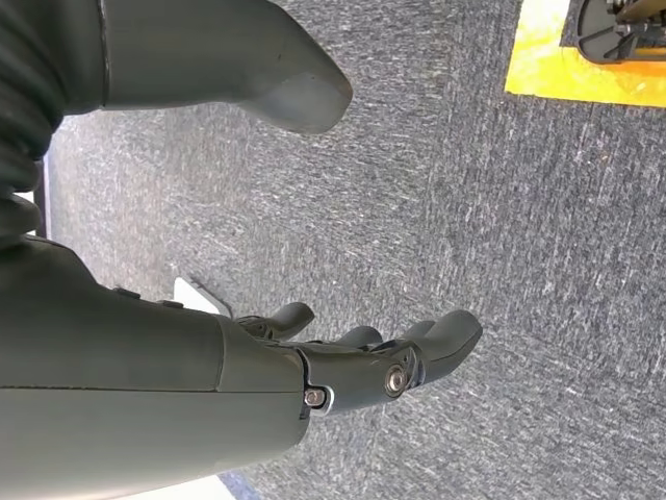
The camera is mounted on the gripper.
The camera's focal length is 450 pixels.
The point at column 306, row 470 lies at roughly 92 centimeters from the camera.
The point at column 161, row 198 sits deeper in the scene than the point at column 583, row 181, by 82 centimeters.
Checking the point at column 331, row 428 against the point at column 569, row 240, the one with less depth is the point at column 569, row 240.
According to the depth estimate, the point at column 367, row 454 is 77 centimeters from the camera.
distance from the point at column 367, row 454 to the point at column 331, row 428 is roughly 9 centimeters
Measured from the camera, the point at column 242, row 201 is 98 centimeters away.
